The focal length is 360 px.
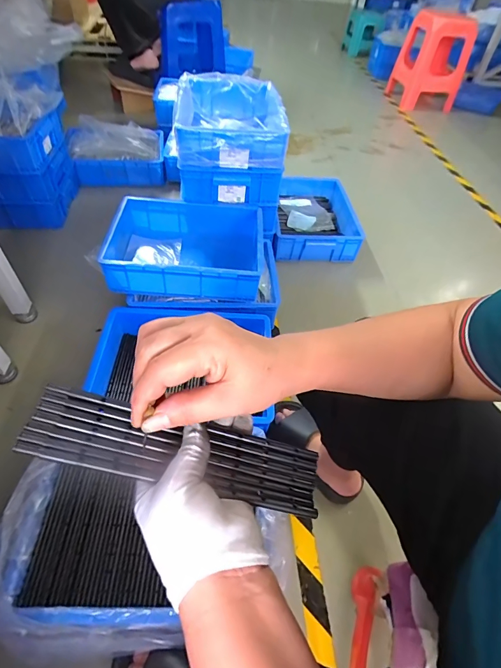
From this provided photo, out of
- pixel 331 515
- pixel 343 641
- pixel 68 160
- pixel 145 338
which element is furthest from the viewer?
pixel 68 160

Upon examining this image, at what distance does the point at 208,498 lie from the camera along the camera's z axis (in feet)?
0.76

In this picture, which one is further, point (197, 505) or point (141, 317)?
point (141, 317)

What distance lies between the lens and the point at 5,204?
47.81 inches

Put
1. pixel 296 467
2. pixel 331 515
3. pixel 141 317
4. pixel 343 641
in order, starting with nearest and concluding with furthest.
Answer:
pixel 296 467 → pixel 343 641 → pixel 331 515 → pixel 141 317

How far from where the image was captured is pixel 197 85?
1.25 metres

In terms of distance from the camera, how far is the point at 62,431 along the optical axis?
257mm

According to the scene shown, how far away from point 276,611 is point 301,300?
3.517ft

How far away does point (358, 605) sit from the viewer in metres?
0.64

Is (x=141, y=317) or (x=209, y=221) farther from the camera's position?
(x=209, y=221)

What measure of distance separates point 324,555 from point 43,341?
828 mm

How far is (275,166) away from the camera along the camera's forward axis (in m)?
1.04

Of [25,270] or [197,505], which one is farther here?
[25,270]

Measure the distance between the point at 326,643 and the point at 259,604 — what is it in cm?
55.5

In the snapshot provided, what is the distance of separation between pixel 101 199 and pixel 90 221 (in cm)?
10.3

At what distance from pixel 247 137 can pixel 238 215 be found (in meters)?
0.21

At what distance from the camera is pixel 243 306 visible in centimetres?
95.2

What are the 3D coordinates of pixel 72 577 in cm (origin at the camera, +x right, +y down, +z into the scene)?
(-28.3, 38.7, 56.7)

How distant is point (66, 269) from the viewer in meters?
1.45

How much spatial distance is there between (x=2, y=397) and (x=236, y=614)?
2.844ft

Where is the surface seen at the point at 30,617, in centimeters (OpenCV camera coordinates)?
(-31.6, 40.7, 51.1)

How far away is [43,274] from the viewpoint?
142.7cm

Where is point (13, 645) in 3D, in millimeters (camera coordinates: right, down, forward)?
(-340, 446, 511)
